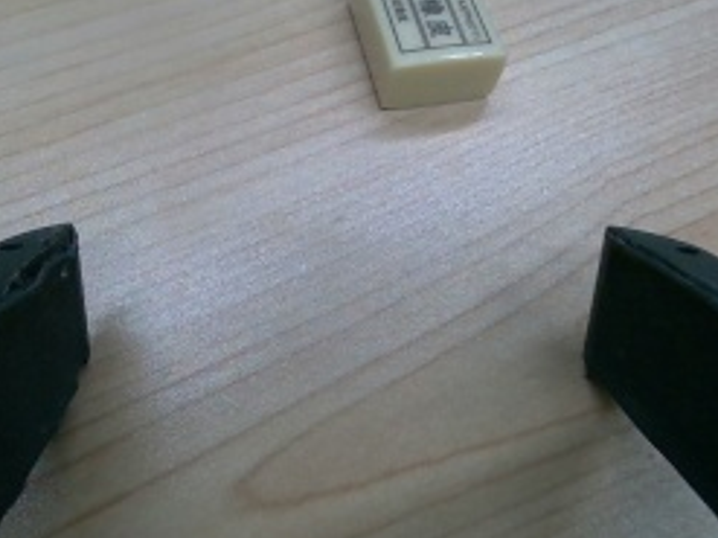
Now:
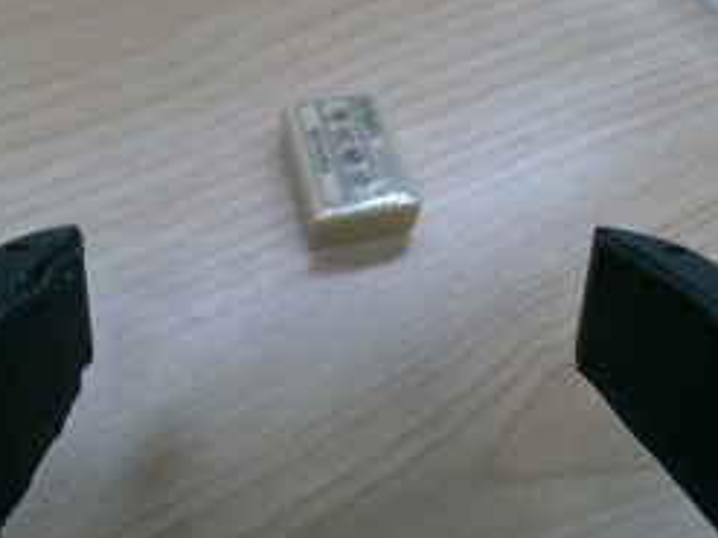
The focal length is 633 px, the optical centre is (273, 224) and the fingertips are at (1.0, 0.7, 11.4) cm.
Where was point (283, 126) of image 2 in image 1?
out of view
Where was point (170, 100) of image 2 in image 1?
out of view
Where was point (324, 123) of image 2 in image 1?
out of view
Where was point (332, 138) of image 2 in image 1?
out of view
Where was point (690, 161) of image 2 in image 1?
out of view
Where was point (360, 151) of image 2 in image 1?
[440, 2]
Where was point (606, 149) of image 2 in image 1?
[702, 23]
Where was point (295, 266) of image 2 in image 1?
[363, 127]
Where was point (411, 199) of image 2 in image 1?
[496, 53]
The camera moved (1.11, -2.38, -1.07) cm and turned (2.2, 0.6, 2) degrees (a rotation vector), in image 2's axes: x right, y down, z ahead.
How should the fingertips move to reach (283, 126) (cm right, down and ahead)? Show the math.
In image 1: out of view, so can't triangulate
Depth ≈ 14.4 cm
Right of the camera = (x - centre x) * depth / focal length = (283 - 273) * 14.4 / 633 = 0.2 cm
Down from the camera = (y - centre y) * depth / focal length = (126 - 224) * 14.4 / 633 = -2.2 cm
From the fingertips = (right, down, depth) - fingertips = (0.2, -2.2, 14.4) - (1.0, 0.7, 11.4) = (-0.8, -2.9, 3.0) cm
Between the fingers? no
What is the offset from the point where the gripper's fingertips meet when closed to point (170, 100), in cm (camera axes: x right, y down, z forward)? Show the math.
In image 1: out of view, so can't triangulate
Depth ≈ 15.9 cm
Right of the camera = (x - centre x) * depth / focal length = (170 - 273) * 15.9 / 633 = -2.6 cm
Down from the camera = (y - centre y) * depth / focal length = (100 - 224) * 15.9 / 633 = -3.1 cm
From the fingertips = (right, down, depth) - fingertips = (-2.6, -3.1, 15.9) - (1.0, 0.7, 11.4) = (-3.6, -3.8, 4.5) cm
Between the fingers? no
